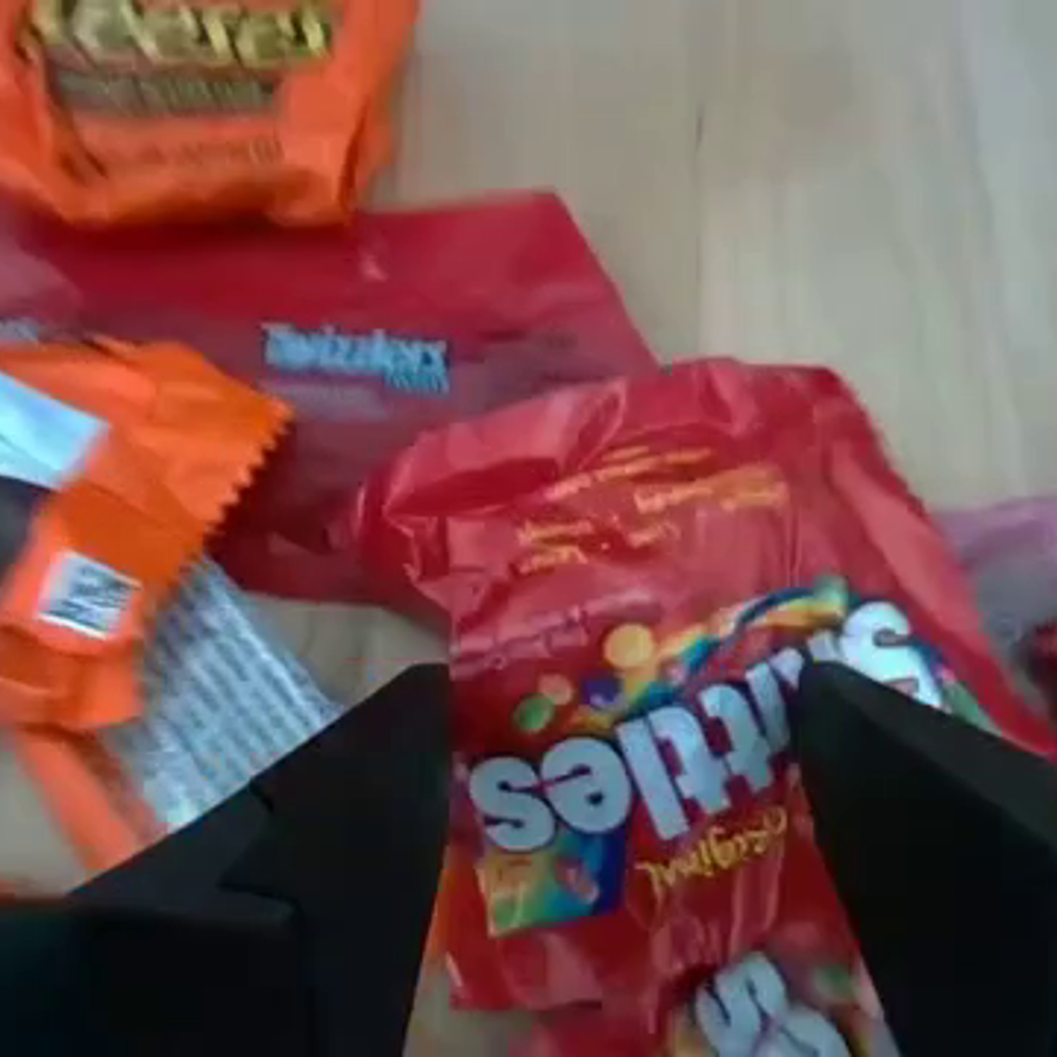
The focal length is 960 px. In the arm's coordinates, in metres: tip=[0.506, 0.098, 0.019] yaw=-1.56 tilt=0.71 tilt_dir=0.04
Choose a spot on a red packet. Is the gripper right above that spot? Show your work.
Red packet: pixel (659, 532)
Spot straight below the gripper: (627, 696)
Gap right in the picture: about 0.004 m
Gap up in the picture: about 0.020 m
Picture right, in the arm's axes = (cos(yaw), sin(yaw)) = (cos(-1.56), sin(-1.56)) = (0.011, -1.000)
Picture up, in the arm's axes = (-sin(yaw), cos(yaw)) = (1.000, 0.011)
Move = gap right * picture right + gap up * picture up = 0.004 * (0.011, -1.000) + 0.020 * (1.000, 0.011) = (0.020, -0.004) m
New position = tip + move = (0.506, 0.098) + (0.020, -0.004) = (0.526, 0.094) m
Length of the move = sqrt(0.020^2 + (-0.004)^2) = 0.02040 m
Lined up (within 0.02 m)? 0.02040 >= 0.02, so no
